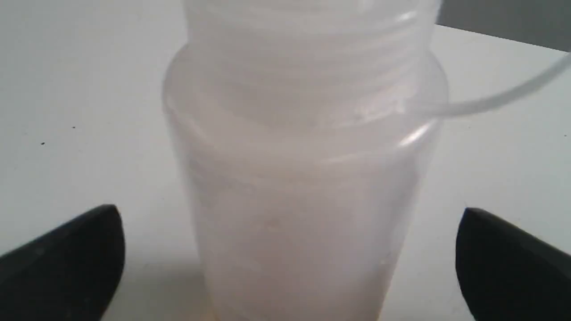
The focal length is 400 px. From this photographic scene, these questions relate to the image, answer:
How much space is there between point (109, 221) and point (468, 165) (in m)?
0.24

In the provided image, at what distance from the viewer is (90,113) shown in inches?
11.46

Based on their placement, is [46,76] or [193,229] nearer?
[193,229]

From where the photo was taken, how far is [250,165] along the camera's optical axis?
26.2 cm

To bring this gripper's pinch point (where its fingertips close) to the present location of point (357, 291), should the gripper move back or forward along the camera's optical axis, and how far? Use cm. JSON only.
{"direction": "forward", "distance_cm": 8.0}

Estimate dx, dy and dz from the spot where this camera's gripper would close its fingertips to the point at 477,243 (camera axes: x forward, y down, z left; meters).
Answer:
(-0.013, -0.001, -0.049)

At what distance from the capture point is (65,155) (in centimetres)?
25.9

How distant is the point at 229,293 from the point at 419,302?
0.10 meters

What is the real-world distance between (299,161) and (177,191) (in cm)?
8.1

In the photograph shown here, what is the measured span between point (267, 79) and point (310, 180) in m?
0.12

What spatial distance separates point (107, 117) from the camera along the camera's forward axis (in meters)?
0.29

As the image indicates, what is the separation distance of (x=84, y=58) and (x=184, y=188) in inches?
7.10

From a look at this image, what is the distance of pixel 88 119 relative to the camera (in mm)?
287

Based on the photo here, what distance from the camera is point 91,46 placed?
36.0cm

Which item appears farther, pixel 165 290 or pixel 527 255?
pixel 165 290

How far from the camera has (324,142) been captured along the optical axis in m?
0.28

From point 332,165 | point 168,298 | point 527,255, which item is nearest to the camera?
point 527,255

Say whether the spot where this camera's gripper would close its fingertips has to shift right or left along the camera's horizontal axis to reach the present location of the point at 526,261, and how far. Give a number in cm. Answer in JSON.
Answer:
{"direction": "right", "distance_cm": 5.1}

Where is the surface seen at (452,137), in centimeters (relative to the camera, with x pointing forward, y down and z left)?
(30.1, -1.0, -12.5)

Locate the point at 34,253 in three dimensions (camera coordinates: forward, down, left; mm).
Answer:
(85, 22, 53)

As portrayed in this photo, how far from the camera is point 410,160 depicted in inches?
10.77

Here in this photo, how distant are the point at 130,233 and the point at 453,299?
0.567 ft

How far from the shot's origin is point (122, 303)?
7.50 inches

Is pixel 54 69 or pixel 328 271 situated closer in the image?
pixel 328 271

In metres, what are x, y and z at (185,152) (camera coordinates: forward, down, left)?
(0.268, 0.001, 0.067)

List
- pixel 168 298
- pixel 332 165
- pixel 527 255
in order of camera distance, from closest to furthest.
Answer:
pixel 527 255
pixel 168 298
pixel 332 165

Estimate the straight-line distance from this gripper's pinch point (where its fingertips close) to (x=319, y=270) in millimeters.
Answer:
88
